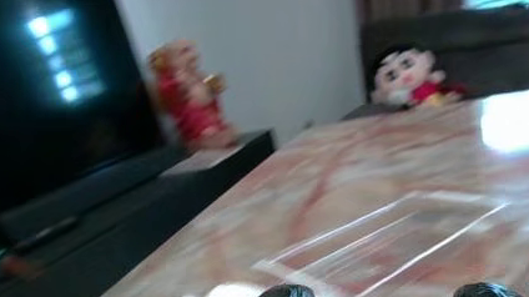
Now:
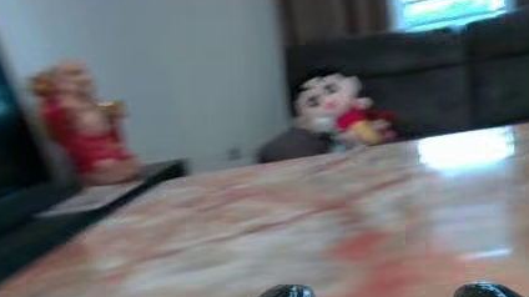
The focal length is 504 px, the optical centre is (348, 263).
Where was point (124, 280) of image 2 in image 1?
[326, 179]
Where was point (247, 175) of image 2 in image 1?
[375, 123]
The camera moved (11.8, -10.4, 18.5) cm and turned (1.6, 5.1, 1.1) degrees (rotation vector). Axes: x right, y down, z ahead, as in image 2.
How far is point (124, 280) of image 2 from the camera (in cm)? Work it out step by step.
Match in image 1: (326, 179)
Lens distortion: small
Corrected for the turn = (326, 179) rotated by (-1.6, -5.1, -1.1) degrees = (279, 194)
Parallax in x = 279 - 124 = 155 px
Pixels from centre = 279 - 348 = -69 px
Depth = (focal length * move right - pixels from centre * move ahead) / parallax = (504 * 11.8 - (-69) * 18.5) / 155 = (5947.2 - (-1276.5)) / 155 = 7223.7 / 155 = 46.6 cm
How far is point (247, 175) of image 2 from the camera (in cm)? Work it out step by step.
Match in image 1: (375, 123)
Lens distortion: small
Corrected for the turn = (375, 123) rotated by (-1.6, -5.1, -1.1) degrees = (328, 138)
Parallax in x = 328 - 247 = 81 px
Pixels from centre = 328 - 348 = -20 px
Depth = (focal length * move right - pixels from centre * move ahead) / parallax = (504 * 11.8 - (-20) * 18.5) / 81 = (5947.2 - (-370)) / 81 = 6317.2 / 81 = 78.0 cm
